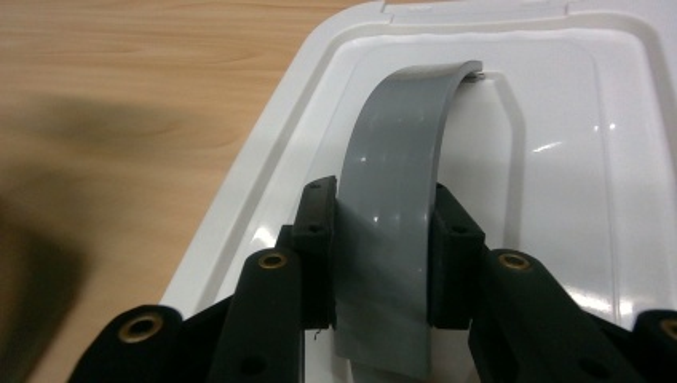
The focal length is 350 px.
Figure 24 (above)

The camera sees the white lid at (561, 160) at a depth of 14.7 cm.
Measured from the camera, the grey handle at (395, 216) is 8.9 cm away.
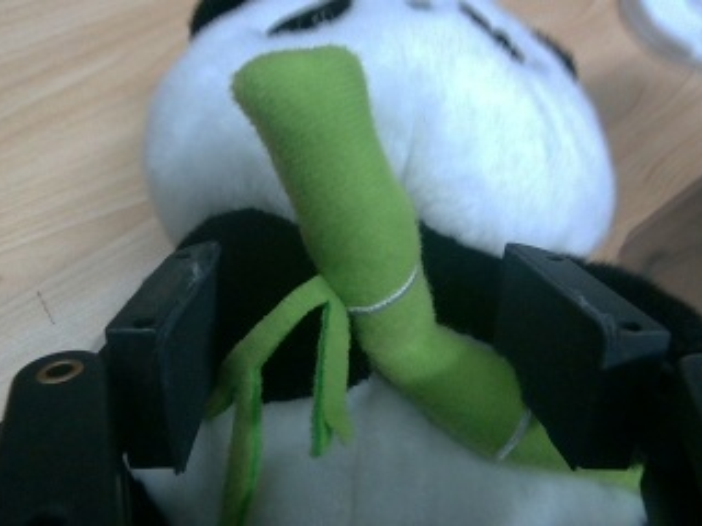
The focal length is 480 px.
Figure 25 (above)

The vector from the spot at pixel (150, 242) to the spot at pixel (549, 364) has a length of 15.7 cm.
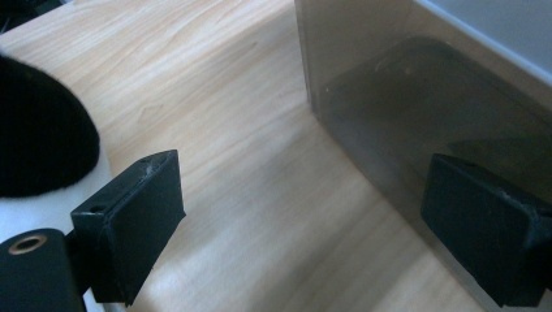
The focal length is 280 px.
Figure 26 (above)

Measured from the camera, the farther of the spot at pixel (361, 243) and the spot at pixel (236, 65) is the spot at pixel (236, 65).
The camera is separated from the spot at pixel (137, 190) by 7.2 cm.
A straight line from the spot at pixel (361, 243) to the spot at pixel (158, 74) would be 19.3 cm long.
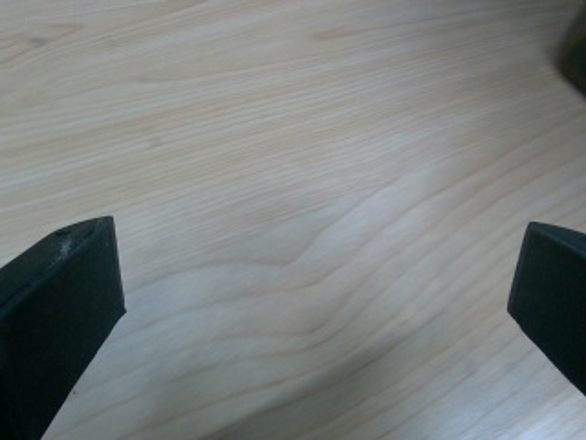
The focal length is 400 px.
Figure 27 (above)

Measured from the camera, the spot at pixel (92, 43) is 18.7 cm away.
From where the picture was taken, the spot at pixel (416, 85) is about 19.2 cm away.
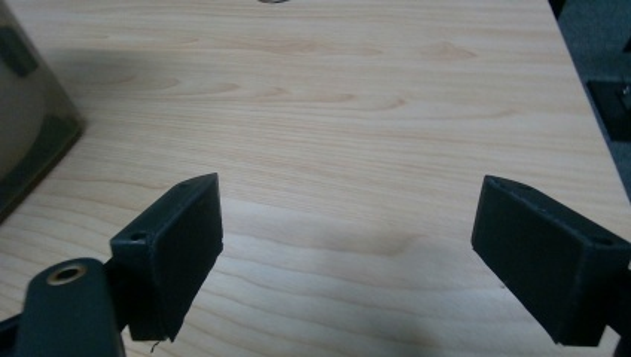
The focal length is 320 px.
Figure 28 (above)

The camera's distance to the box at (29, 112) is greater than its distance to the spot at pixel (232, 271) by 3.7 cm.
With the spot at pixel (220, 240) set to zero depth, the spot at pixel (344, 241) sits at 5.5 cm.
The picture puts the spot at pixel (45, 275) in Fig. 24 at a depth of 16.6 cm.
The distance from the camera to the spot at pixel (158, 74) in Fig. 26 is 22.4 cm.
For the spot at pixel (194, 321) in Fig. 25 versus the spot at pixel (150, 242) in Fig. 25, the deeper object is the spot at pixel (150, 242) in Fig. 25.
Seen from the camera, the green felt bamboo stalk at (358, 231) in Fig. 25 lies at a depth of 7.4 cm.
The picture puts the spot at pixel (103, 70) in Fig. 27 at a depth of 17.8 cm.
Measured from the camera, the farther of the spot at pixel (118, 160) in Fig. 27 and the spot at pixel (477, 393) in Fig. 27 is the spot at pixel (118, 160) in Fig. 27.
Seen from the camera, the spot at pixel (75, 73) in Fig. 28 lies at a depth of 26.8 cm.
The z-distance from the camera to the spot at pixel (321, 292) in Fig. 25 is 8.2 cm.
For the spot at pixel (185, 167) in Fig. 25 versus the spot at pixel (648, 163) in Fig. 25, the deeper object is the spot at pixel (648, 163) in Fig. 25.
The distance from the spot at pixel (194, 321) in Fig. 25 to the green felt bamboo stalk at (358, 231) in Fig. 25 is 3.1 cm.
